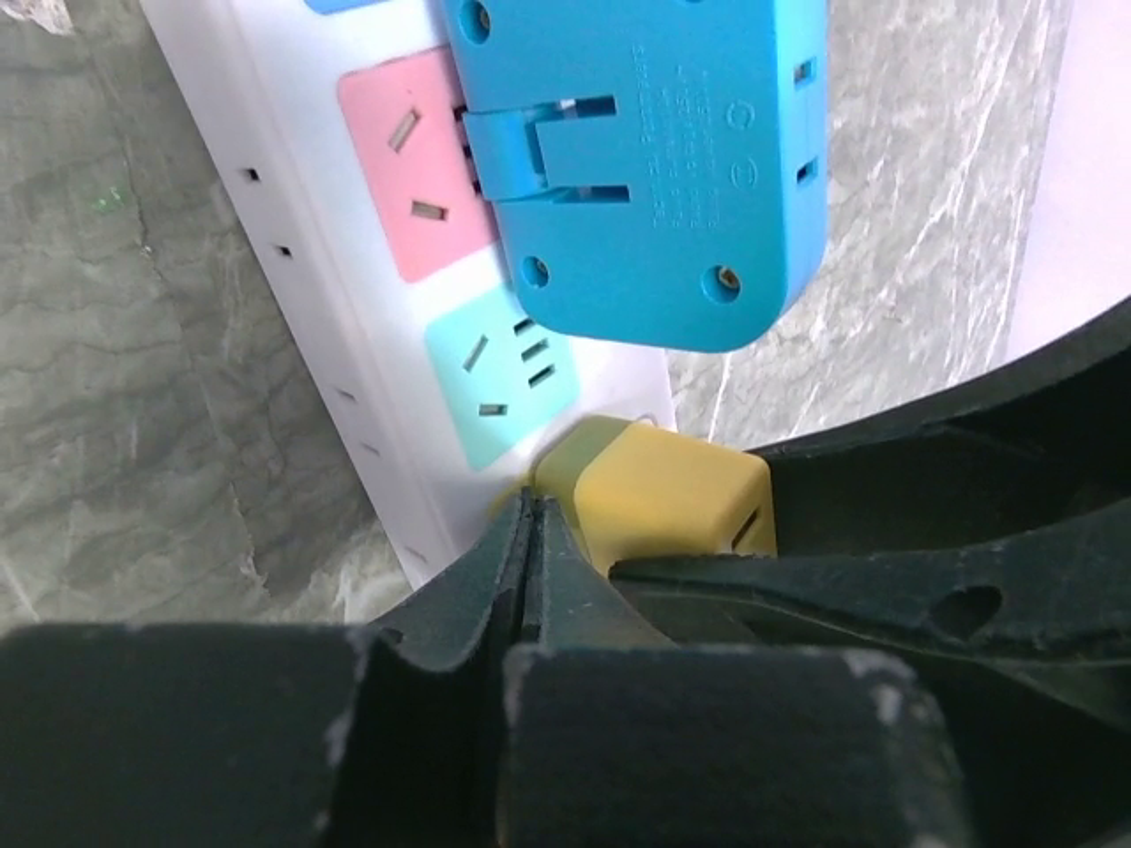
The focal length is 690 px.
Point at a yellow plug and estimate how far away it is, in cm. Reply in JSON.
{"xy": [660, 495], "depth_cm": 13.3}
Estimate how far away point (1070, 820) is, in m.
0.086
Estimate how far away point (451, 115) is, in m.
0.117
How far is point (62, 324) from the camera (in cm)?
11.1
